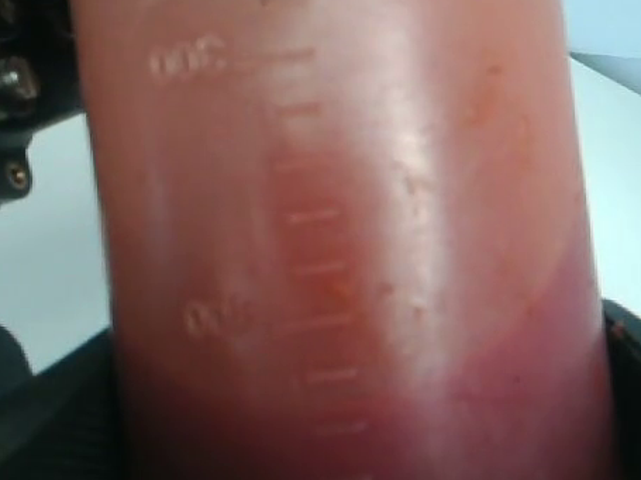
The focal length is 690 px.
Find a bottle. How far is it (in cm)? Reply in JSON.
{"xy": [358, 301], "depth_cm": 7.2}
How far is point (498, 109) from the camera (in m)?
0.078
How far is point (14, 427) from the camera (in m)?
0.073
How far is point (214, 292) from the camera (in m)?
0.075
